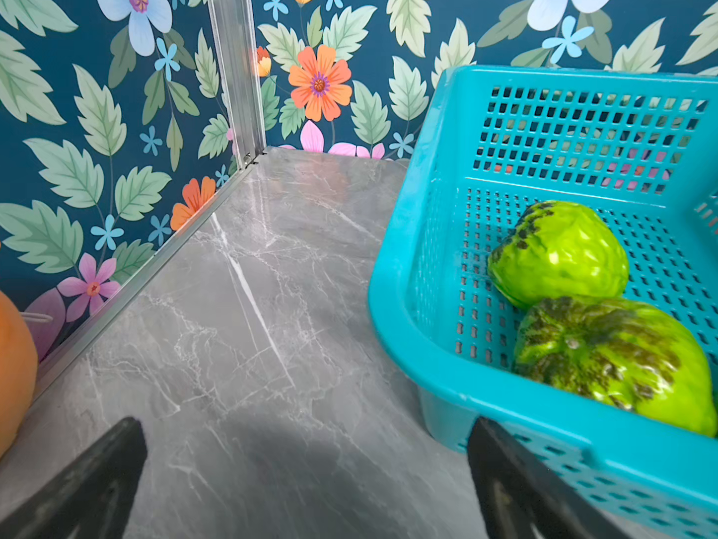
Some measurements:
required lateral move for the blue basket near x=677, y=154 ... Right
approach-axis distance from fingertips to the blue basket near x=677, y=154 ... 24 cm
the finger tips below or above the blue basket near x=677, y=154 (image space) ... Below
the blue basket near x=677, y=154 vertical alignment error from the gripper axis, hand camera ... Up by 2 cm
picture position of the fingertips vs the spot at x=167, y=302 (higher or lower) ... Lower
